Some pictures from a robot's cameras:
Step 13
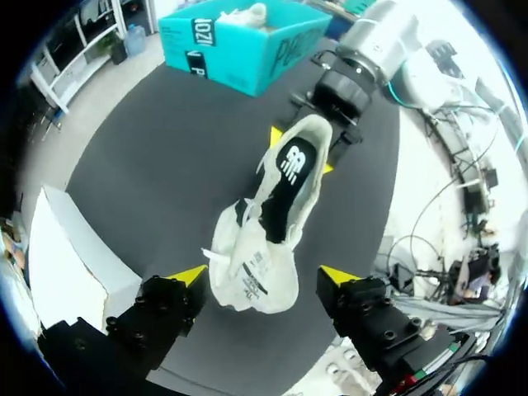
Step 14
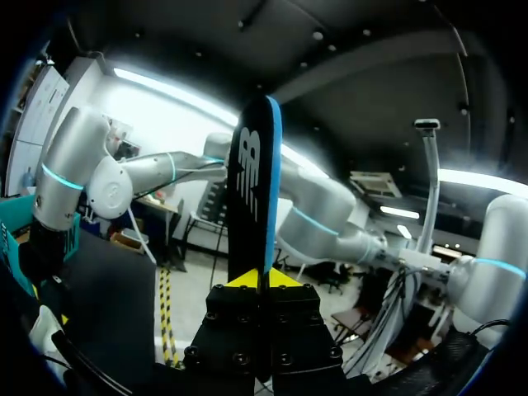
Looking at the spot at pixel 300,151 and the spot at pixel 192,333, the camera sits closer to the spot at pixel 192,333.
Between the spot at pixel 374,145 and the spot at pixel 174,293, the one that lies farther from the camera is the spot at pixel 374,145.
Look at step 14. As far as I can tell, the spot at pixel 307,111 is 3003 millimeters from the camera.
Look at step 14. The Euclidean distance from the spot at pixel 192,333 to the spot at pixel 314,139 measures 3855 millimeters.
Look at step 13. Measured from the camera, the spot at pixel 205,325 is 230 millimeters away.
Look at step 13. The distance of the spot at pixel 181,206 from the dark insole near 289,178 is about 176 millimeters.
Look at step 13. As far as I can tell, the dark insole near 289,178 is 259 millimeters from the camera.
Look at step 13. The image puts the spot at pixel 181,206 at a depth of 260 millimeters.
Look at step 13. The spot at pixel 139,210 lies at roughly 243 millimeters from the camera.
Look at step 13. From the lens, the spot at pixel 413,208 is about 1023 millimeters away.
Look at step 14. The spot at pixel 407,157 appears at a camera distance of 2613 millimeters.
